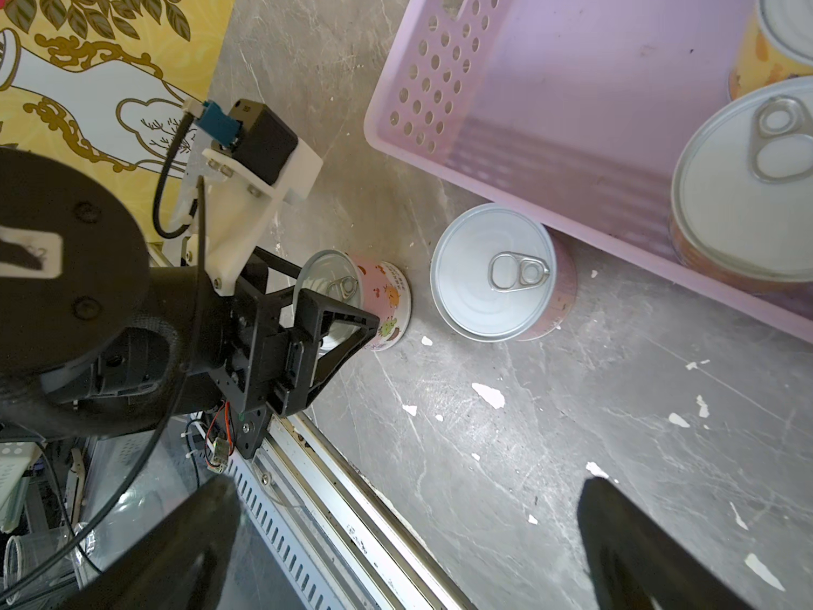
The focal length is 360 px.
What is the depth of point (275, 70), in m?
0.453
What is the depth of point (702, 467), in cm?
19.7
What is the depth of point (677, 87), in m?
0.218
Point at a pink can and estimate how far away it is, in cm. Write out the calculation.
Pixel: (363, 282)
Edge pixels: (309, 259), (407, 324)
Apparent span = √((407 - 309)² + (324 - 259)²) = 118 px
Real span ≈ 9.4 cm
Depth = focal length × real span / apparent span = 360 × 9.4 / 118 = 28.7 cm
